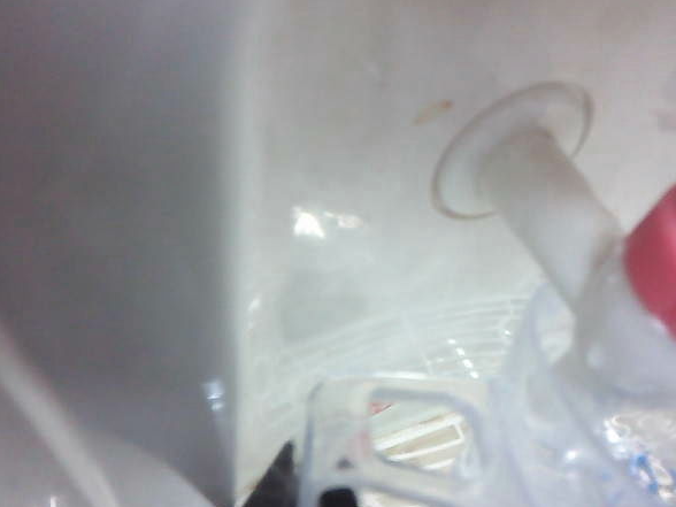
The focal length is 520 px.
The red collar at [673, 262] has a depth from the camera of 62 millimetres.
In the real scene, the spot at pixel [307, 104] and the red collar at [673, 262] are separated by 53 millimetres, point to point.
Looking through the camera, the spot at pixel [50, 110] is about 68 millimetres away.
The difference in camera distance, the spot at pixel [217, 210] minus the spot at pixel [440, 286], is -42 millimetres.
